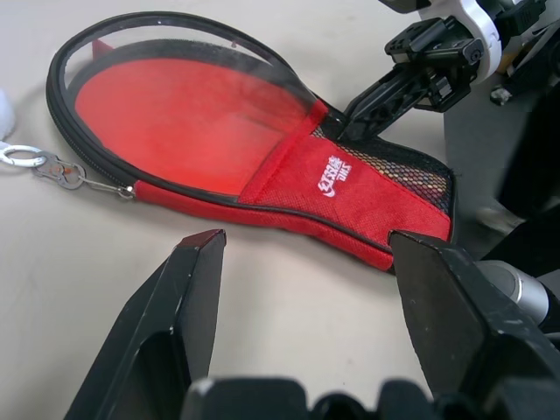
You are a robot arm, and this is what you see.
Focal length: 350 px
Query: How far is it from the case located at [341, 187] over to the metal clip located at [22, 157]? (in inches) Format: JSON
Result: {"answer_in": 6.8}
Query: Tell me how far it is between the point at [54, 145] and the point at [523, 28]. (in inches) Format: JSON
Result: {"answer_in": 11.4}
Query: distance from the point at [35, 389] to the point at [260, 234]? (in inches) Format: JSON
Result: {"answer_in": 4.8}
Query: Depth of the point at [54, 145] from the viewer? (in inches) Format: JSON
Result: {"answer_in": 7.8}
Query: Determine the distance from the point at [142, 143] to the point at [496, 38]. (in inches) Format: JSON
Result: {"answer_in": 8.5}
Query: Does the gap between the lens and the metal clip located at [22, 157] exceed 5in? Format: JSON
Result: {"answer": true}
